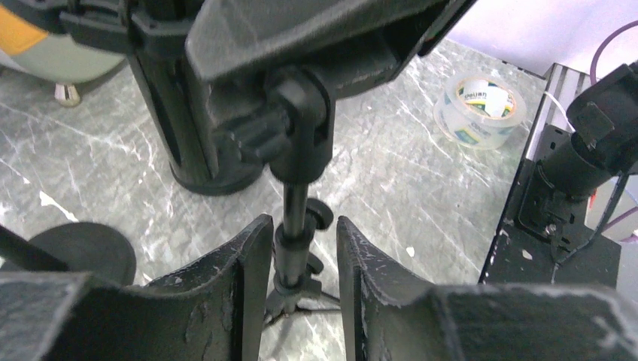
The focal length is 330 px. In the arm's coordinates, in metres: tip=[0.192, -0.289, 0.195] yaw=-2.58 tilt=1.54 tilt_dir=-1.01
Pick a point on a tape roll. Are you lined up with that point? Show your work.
Tape roll: pixel (472, 93)
Spot straight below the gripper: (304, 220)
Error right in the image ≈ 0.243 m
Error up in the image ≈ 0.317 m
Image right, in the arm's axes = (cos(yaw), sin(yaw)) = (cos(-2.58), sin(-2.58)) = (-0.846, -0.533)
Image up, in the arm's axes = (-sin(yaw), cos(yaw)) = (0.533, -0.846)
Move = error right · image right + error up · image up = 0.243 · (-0.846, -0.533) + 0.317 · (0.533, -0.846) = (-0.037, -0.398) m
Goal = tip + move = (0.192, -0.289) + (-0.037, -0.398) = (0.155, -0.687) m
Length of the move = √((-0.037)² + (-0.398)²) = 0.400 m
Lined up (within 0.02 m)? 0.400 ≥ 0.02, so no
